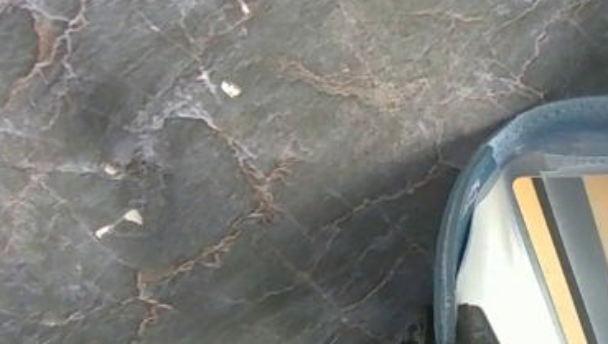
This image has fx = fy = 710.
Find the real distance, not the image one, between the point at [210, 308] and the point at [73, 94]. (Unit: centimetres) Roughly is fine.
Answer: I get 5 cm.
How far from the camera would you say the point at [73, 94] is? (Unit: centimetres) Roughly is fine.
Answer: About 14 cm.
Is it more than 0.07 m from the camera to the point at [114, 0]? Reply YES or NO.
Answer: YES
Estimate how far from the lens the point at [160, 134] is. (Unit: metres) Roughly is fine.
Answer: 0.15 m, roughly.
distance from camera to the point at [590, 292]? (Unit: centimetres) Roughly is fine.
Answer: Estimated at 16 cm.
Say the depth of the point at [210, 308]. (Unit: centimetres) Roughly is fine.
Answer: Approximately 16 cm.
